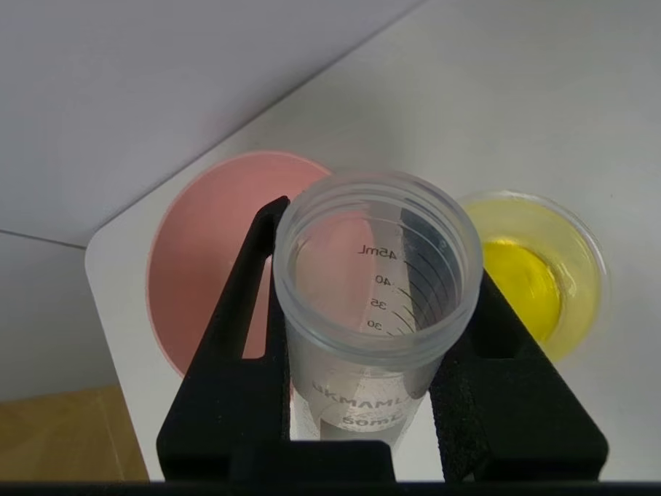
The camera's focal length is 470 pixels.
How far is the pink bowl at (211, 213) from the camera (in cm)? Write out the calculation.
True size ≈ 13.1 cm
Opposite edges: (151, 324), (277, 151)
Size in the image = √((277 − 151)² + (324 − 151)²) = 214 px
Distance = focal length × true size / size in the image = 470 × 13.1 / 214 = 28.8 cm
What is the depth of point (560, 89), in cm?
30.5
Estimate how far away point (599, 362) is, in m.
0.270
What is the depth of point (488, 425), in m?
0.067
